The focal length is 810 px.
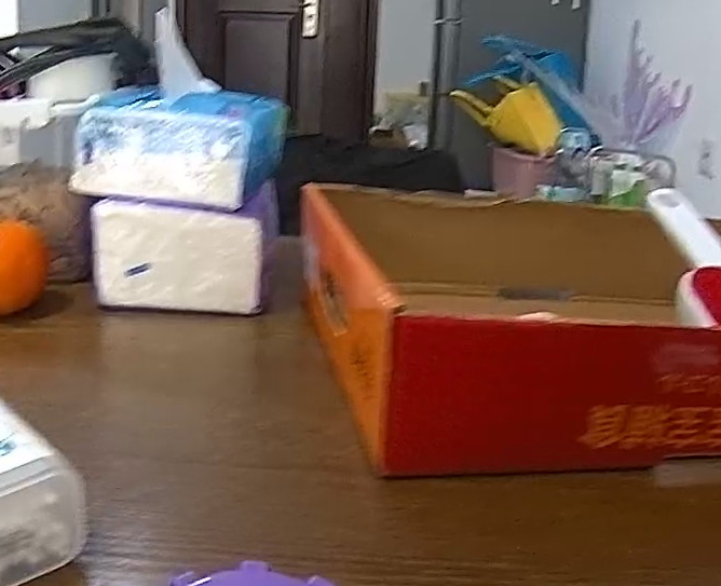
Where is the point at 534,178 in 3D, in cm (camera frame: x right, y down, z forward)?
(57.7, -38.9, 262.7)

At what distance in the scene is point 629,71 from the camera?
2459 millimetres

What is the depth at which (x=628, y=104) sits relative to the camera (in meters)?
2.444

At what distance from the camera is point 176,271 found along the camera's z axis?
46.6 centimetres

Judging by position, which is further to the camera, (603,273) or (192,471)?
(603,273)

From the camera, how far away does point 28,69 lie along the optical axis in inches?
19.12

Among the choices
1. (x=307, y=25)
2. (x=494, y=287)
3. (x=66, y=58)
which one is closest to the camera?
(x=66, y=58)

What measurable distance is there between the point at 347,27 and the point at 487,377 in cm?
454.3

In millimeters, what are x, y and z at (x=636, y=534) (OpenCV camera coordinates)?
(111, 90, 296)

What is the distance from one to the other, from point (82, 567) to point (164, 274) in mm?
242

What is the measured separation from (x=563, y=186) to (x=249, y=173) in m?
1.985

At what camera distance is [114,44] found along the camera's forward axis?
0.499m

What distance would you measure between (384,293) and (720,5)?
1880mm

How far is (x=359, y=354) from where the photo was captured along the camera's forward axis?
0.348m

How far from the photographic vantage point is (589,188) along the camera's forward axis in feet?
6.819

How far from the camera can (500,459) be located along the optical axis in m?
0.324

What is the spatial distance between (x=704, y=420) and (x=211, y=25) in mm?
4627

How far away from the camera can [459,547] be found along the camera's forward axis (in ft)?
0.917

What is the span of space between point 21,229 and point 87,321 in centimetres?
7.3

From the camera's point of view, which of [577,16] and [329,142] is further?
[577,16]

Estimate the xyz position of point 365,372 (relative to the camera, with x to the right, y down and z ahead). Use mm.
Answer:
(2, 33, 335)

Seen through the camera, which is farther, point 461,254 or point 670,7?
point 670,7

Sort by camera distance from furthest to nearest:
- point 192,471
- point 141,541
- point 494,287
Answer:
point 494,287, point 192,471, point 141,541
